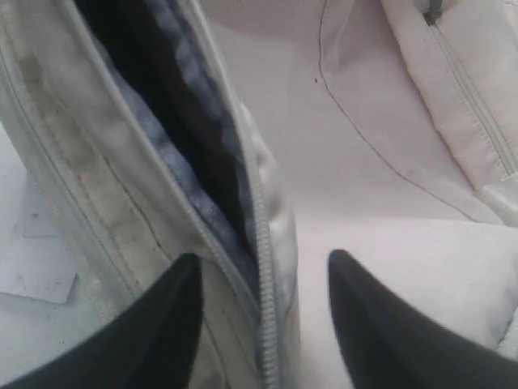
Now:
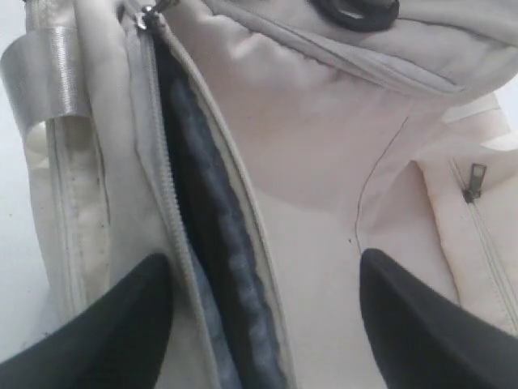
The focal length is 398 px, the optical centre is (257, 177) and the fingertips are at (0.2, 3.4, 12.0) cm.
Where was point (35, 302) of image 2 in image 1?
[16, 187]
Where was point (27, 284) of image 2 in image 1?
[3, 170]
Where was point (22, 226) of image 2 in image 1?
out of view
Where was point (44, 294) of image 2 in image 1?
[23, 179]
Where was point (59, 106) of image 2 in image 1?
out of view
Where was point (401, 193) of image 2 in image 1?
[361, 22]
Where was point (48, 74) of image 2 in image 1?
out of view
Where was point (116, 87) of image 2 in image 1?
out of view
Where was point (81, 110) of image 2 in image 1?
out of view
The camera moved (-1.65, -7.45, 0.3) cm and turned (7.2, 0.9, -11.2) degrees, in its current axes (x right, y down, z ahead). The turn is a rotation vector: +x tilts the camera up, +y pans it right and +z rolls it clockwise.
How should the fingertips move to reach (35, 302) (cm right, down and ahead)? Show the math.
In image 1: (16, 187)
Lens distortion: small
Without the rotation = (16, 187) rotated by (-7.2, -0.9, 11.2) degrees = (4, 189)
Disparity in y = 189 - 302 = -113 px
Pixels from centre = 189 - 177 = 12 px
Depth = (focal length * move down - pixels from centre * move ahead) / disparity = (398 * (-7.45) - 12 * 0.3) / (-113) = (-2965.1 - 3.6) / (-113) = -2968.7 / (-113) = 26.3 cm
Right of the camera ≈ -14.5 cm
Down from the camera ≈ 8.2 cm
Offset = (right, down, depth) - fingertips = (-14.5, 8.2, 26.3) - (0.2, 3.4, 12.0) = (-14.7, 4.8, 14.3) cm
Between the fingers? no
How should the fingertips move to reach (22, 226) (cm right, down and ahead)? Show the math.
In image 1: out of view, so can't triangulate
Depth by eye ≈ 28.1 cm
Right of the camera ≈ -16.4 cm
Down from the camera ≈ 3.4 cm
Offset = (right, down, depth) - fingertips = (-16.4, 3.4, 28.1) - (0.2, 3.4, 12.0) = (-16.6, 0.0, 16.1) cm
Between the fingers? no
